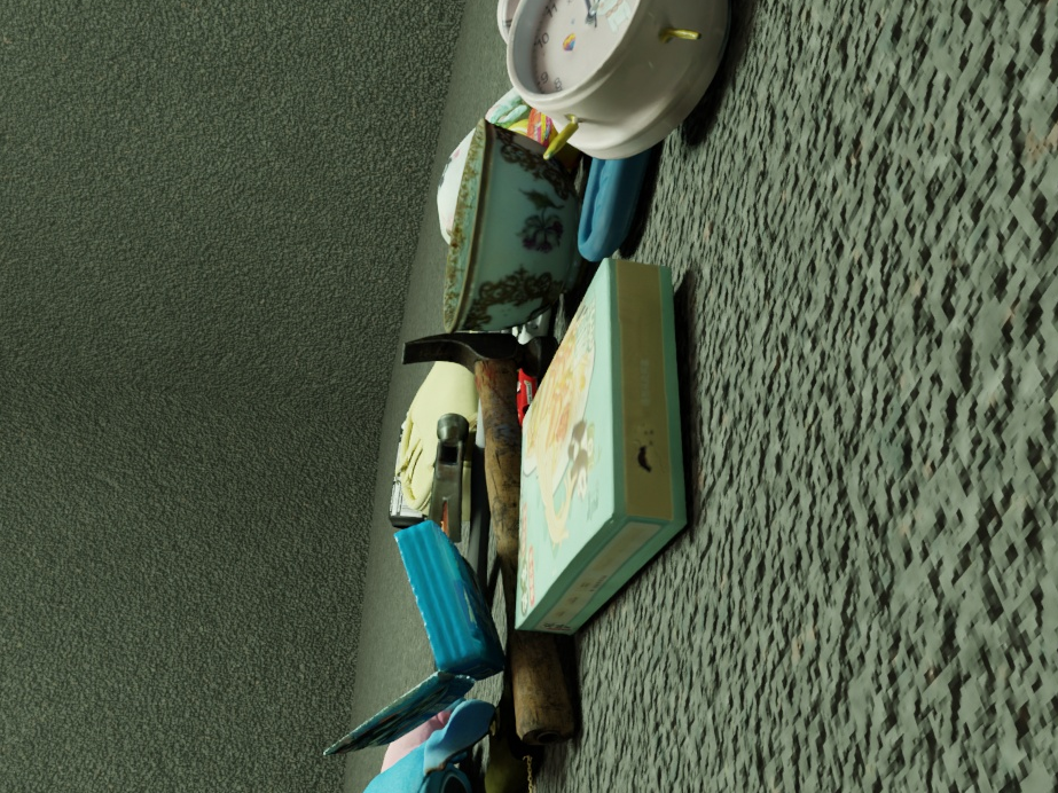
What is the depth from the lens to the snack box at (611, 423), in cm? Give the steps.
Opposite edges: (607, 259), (595, 613)
Physical span across the line of sight: about 19.6 cm
Span in pixels = sqrt((607 - 595)^2 + (613 - 259)^2) = 354 px
Focal length: about 1050 px
Depth = focal length * physical span / span in pixels = 1050 * 19.6 / 354 = 58.1 cm
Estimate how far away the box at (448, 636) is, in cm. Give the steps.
Opposite edges: (428, 520), (352, 751)
Physical span across the line of sight: about 17.2 cm
Span in pixels = sqrt((428 - 352)^2 + (751 - 520)^2) = 243 px
Depth = focal length * physical span / span in pixels = 1050 * 17.2 / 243 = 74.3 cm
